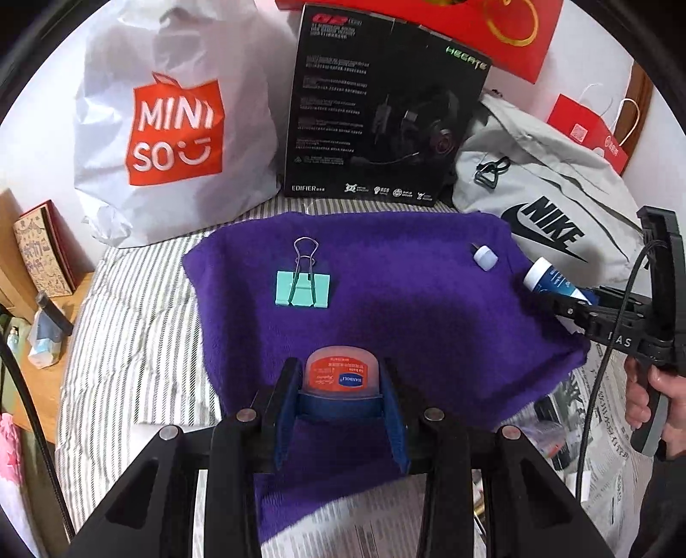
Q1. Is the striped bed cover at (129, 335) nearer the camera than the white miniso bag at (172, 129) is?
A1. No

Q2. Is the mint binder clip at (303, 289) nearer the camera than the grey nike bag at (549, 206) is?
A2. Yes

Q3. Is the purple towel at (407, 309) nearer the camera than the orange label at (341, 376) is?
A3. No

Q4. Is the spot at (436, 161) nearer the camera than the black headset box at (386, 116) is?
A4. No

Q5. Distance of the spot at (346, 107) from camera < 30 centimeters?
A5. Yes

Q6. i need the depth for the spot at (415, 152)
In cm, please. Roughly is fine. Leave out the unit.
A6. 27

